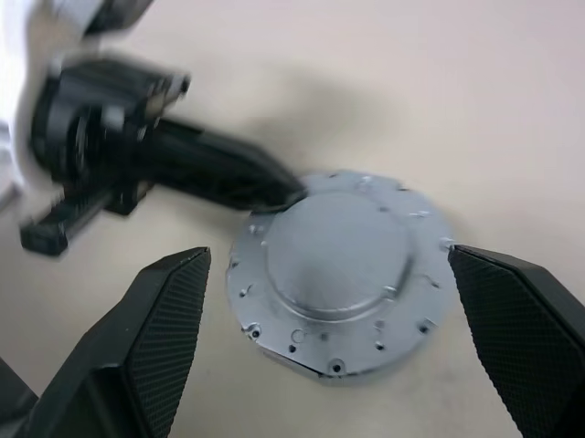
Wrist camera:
<question>please estimate depth for the lid at (341,271)
Use mm.</question>
<answer>The lid at (341,271) sits about 141 millimetres away.</answer>
<question>What's the distance from my viewpoint to pixel (281,304)? Use mm.</question>
<answer>Roughly 143 millimetres from the viewpoint.</answer>
<question>The lid at (341,271) and pixel (170,400): distance? Use mm.</question>
<answer>roughly 84 millimetres</answer>
<question>What depth does the camera see pixel (126,68) at? Use mm.</question>
<answer>Approximately 133 millimetres.</answer>
